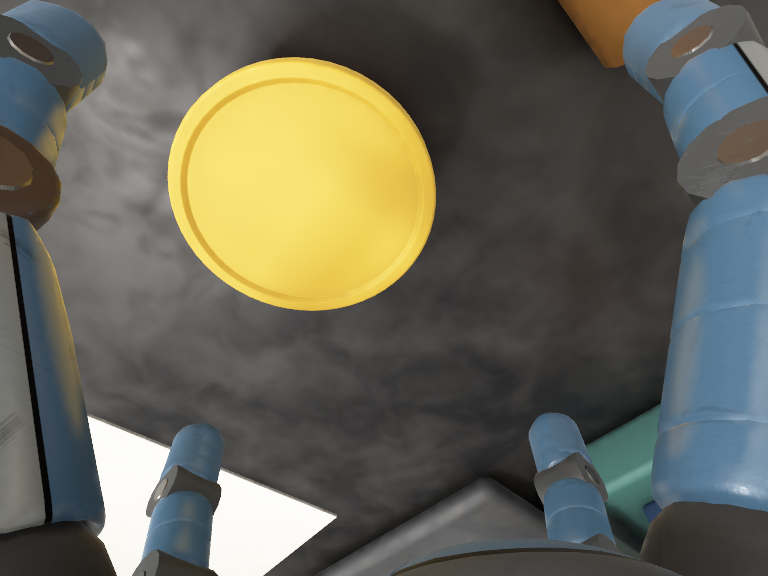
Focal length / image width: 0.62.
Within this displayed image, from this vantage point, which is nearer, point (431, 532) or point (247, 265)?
point (247, 265)

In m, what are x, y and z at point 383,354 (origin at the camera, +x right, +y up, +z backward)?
(0.000, -0.042, -0.310)

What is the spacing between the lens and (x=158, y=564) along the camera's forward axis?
0.144m

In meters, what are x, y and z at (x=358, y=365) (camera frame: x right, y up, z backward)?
(-0.017, -0.050, -0.314)

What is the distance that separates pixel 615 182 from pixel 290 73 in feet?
0.570

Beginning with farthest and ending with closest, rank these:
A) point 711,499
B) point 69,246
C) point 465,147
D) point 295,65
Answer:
point 69,246 → point 465,147 → point 295,65 → point 711,499

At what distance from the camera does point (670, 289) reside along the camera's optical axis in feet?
0.945

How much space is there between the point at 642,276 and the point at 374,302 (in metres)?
0.157

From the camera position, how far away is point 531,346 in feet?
1.016

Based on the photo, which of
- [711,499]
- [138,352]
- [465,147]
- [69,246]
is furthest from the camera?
[138,352]

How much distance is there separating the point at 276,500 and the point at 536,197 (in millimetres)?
305

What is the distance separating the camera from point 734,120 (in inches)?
3.13

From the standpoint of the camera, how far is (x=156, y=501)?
18.0 cm

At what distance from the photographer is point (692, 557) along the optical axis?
49 mm

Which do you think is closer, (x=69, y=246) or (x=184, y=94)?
(x=184, y=94)

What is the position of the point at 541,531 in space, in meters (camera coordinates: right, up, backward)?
(0.126, -0.194, -0.387)

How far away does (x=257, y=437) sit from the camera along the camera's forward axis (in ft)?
1.150

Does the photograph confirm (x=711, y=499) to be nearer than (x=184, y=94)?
Yes

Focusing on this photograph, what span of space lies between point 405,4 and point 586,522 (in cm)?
20.8

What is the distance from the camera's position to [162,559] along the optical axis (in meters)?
0.147

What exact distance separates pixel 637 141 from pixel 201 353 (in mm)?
272

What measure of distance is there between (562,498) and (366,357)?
15.9cm

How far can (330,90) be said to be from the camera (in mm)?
169
